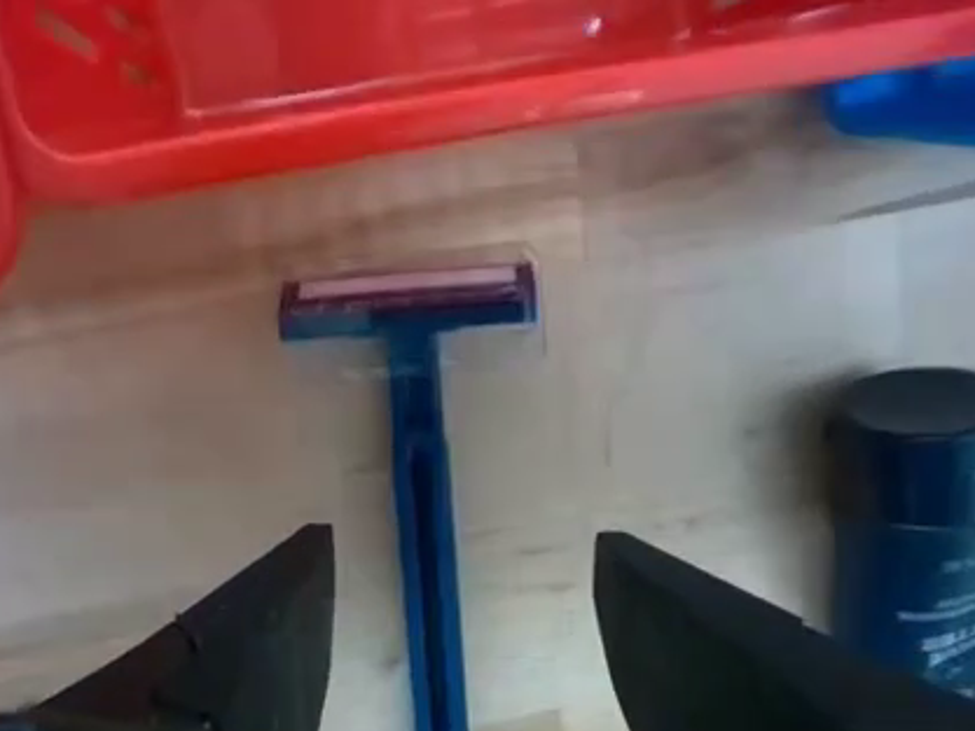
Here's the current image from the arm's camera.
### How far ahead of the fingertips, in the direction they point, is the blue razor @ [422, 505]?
Approx. 1 inch.

